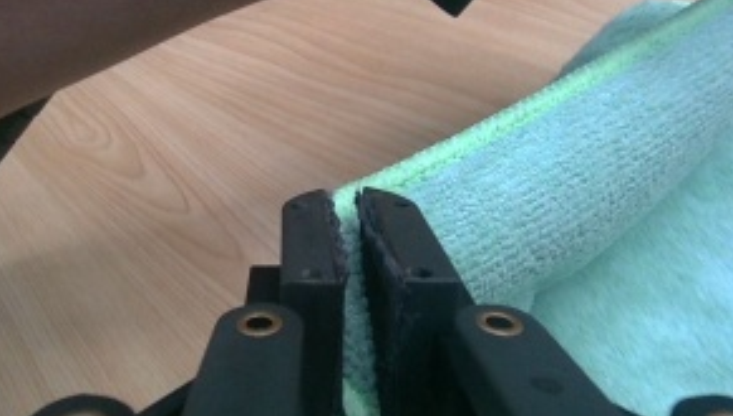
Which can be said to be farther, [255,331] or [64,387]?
[64,387]

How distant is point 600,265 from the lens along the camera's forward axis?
18.6 centimetres

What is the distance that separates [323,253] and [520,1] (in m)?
0.280

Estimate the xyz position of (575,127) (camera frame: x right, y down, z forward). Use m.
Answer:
(0.048, -0.019, 0.133)

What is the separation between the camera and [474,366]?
0.066 m

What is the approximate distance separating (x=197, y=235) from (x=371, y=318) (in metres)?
0.144

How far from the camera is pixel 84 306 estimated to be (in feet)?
0.644

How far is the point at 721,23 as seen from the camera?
0.177 m

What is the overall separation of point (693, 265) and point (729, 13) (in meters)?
0.077

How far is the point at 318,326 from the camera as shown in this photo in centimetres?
7.7

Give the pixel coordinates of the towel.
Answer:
(648, 190)

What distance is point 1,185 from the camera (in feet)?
0.842

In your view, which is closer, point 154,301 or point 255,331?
point 255,331

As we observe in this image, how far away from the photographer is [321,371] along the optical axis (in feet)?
0.254

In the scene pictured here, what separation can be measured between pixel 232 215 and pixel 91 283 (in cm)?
6.2

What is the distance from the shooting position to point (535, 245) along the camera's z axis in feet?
0.370

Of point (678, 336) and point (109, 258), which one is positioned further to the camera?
point (109, 258)

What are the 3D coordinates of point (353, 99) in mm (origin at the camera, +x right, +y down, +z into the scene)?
(-7, -53, 271)
